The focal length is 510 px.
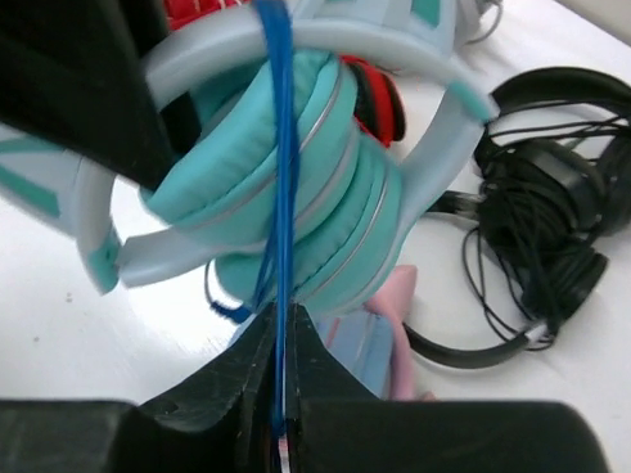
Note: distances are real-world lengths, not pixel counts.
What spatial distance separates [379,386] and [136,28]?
0.786 ft

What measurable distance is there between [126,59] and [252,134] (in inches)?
1.63

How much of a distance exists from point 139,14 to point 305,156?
2.96 inches

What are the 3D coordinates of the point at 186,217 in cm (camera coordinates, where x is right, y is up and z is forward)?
(-4.2, 0.6, 16.4)

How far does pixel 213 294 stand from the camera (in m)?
0.414

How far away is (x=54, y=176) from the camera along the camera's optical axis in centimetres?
17.4

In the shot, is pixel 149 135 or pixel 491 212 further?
pixel 491 212

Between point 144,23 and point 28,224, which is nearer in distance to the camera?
point 144,23

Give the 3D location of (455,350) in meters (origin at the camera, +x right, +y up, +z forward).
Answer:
(0.101, -0.082, 0.362)

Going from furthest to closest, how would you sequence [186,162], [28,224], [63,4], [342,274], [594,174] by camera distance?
1. [28,224]
2. [594,174]
3. [342,274]
4. [186,162]
5. [63,4]

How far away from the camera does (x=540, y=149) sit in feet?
1.341

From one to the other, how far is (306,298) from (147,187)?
7.1 centimetres

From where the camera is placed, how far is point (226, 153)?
0.490 ft

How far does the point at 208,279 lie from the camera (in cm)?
42.0

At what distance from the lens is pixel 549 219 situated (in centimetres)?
37.3

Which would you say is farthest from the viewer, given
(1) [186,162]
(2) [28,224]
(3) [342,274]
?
(2) [28,224]

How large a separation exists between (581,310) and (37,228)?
0.470 meters

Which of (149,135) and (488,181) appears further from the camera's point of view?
(488,181)

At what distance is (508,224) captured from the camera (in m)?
0.385

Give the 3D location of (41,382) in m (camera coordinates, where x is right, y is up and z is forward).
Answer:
(-0.210, -0.112, 0.377)

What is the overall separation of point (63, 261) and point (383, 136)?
0.952 ft

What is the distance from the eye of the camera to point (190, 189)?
0.155 metres

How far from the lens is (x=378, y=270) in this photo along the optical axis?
20.0 centimetres
